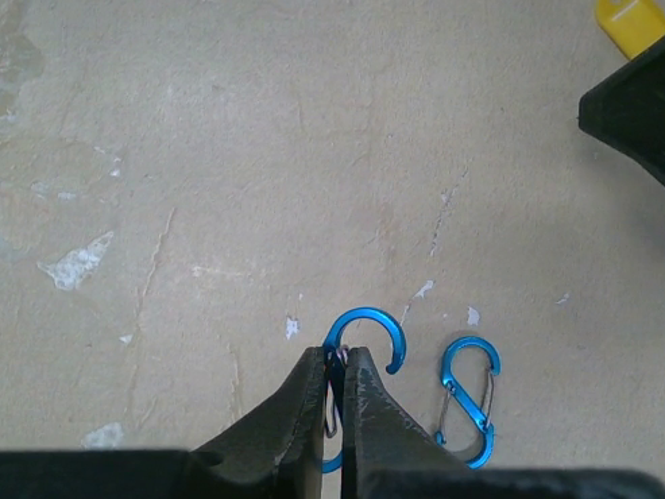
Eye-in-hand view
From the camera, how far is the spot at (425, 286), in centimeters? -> Approximately 20.4 cm.
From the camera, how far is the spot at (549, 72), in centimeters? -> Approximately 20.7 cm.
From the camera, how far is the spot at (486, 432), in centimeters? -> Approximately 19.5 cm.
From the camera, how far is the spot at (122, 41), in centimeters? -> Approximately 21.4 cm.
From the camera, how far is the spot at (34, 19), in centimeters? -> Approximately 21.5 cm.
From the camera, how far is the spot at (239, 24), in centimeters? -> Approximately 21.2 cm.
